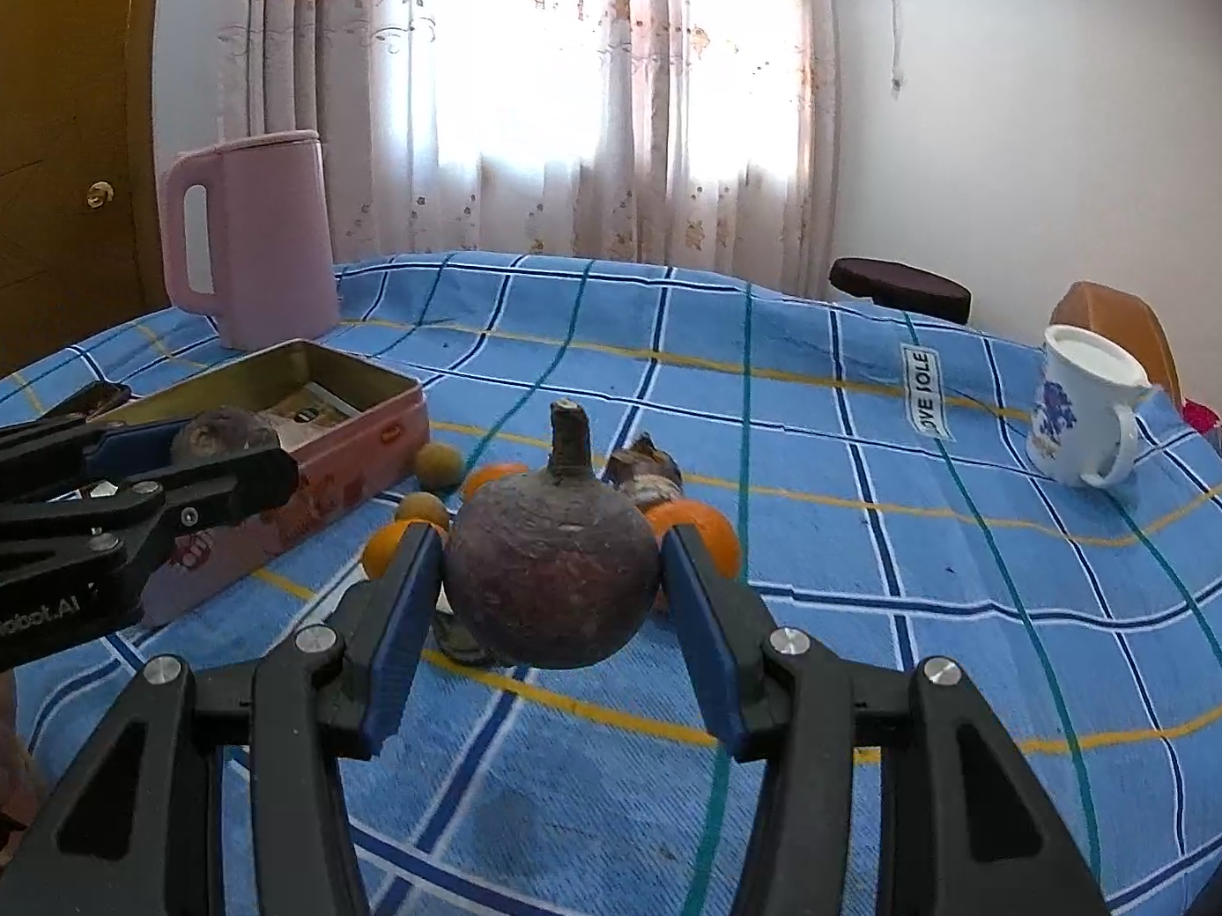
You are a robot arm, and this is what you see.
For a two-finger grasp, how wide is the purple turnip @ 549,557?

About 4.6 centimeters.

Order the pink kettle and the box by distance to the camera: which is closest?

The box.

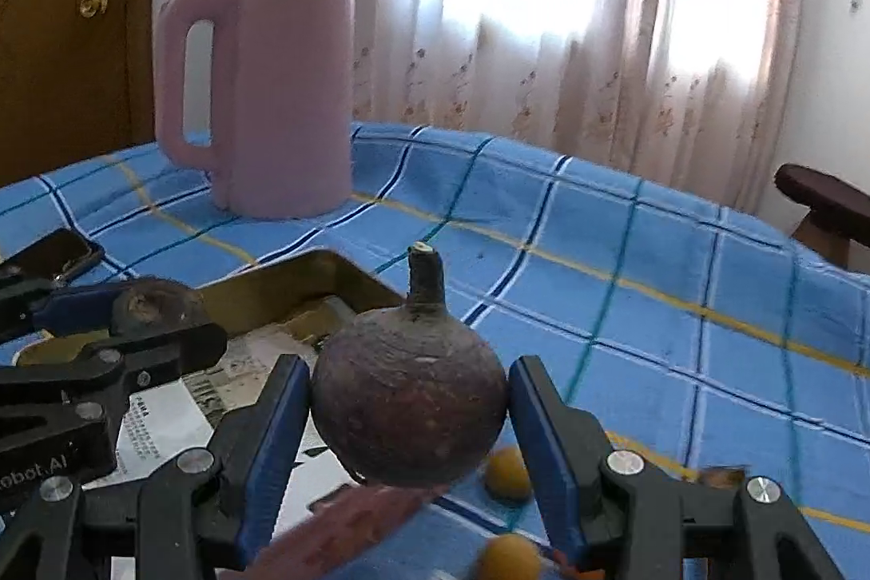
Order the pink kettle and the purple turnip by distance to the camera: which is closest?

The purple turnip.

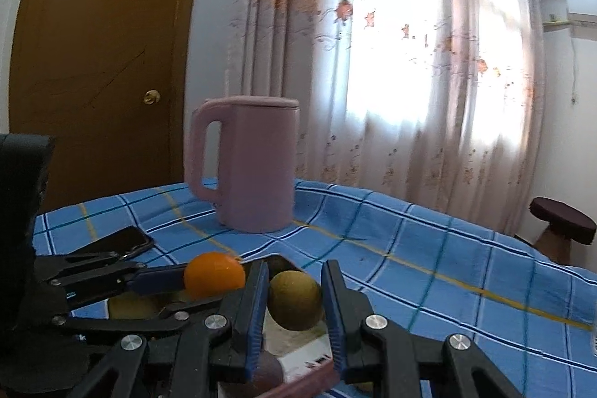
Order the pink jug and the brown-green round fruit @ 295,294 by distance to the camera: which is closest?

The brown-green round fruit.

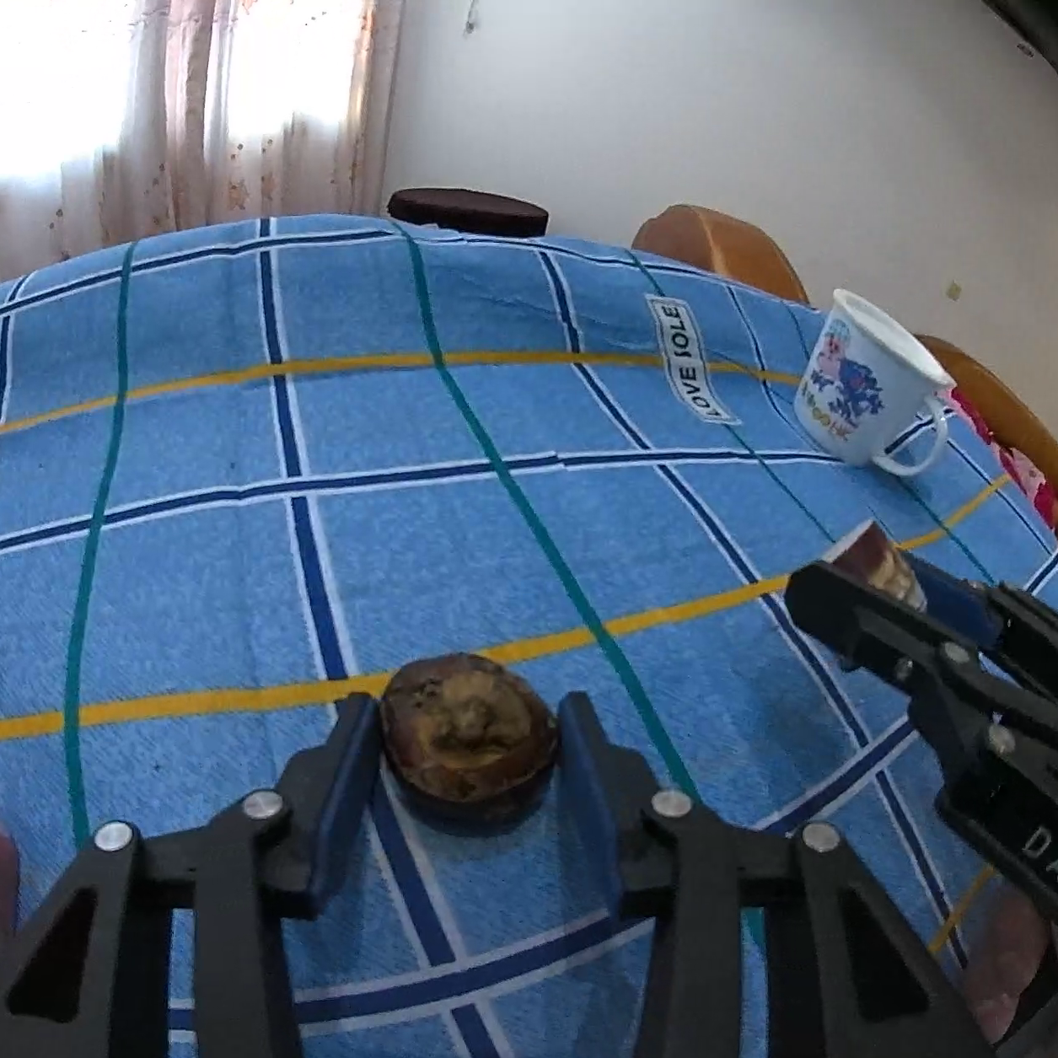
Order the stool @ 470,211 and the round brown mottled fruit @ 470,739 by distance to the camera: which is closest?

The round brown mottled fruit.

